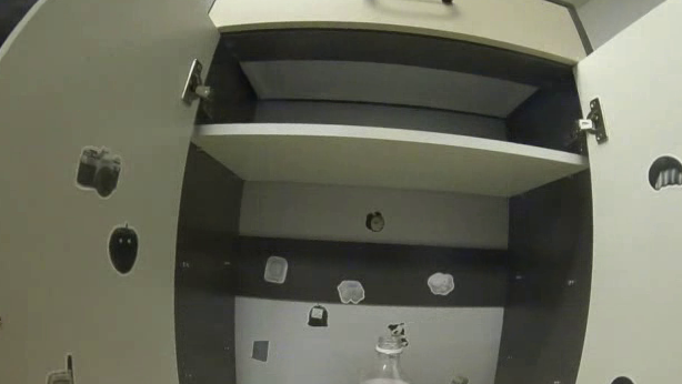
What depth would a depth sensor at the camera report for the open cabinet located at (382,160)? Don't use digits. -> Eighteen inches
Tell me how far into the scene the point at (520,350) sits, measured from the camera. Don't use digits. -> Eighteen inches
Along the viewing direction, how far away is the point at (505,120)? Don't use digits. -> Twenty-four inches
Depth to the point at (119,346), please. Don't use digits. -> Eight inches
